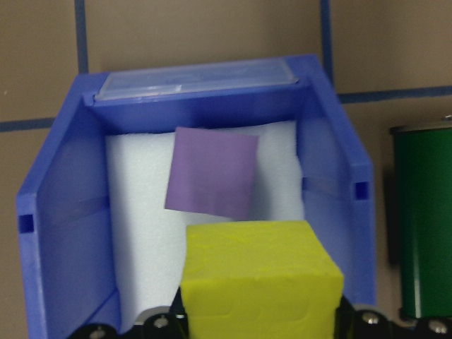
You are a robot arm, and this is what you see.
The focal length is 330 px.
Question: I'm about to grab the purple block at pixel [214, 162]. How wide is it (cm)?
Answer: 5.7 cm.

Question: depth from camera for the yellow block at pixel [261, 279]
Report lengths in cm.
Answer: 11.6 cm.

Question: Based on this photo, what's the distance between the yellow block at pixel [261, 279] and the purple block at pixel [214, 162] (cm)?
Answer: 12.3 cm.

